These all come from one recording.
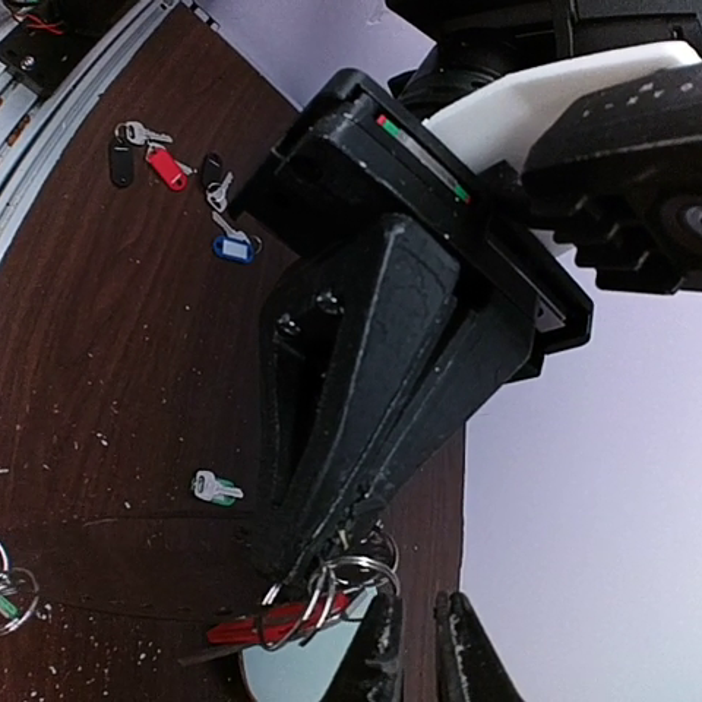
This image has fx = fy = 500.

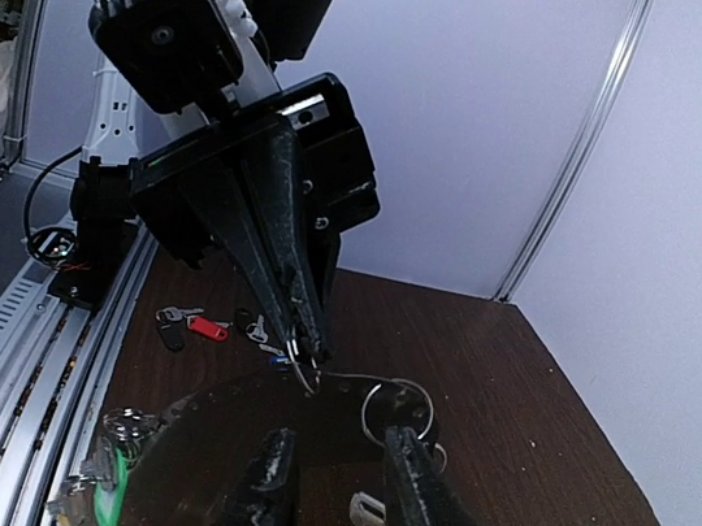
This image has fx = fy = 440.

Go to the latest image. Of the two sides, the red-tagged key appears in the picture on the left.
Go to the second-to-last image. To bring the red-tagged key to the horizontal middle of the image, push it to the right.
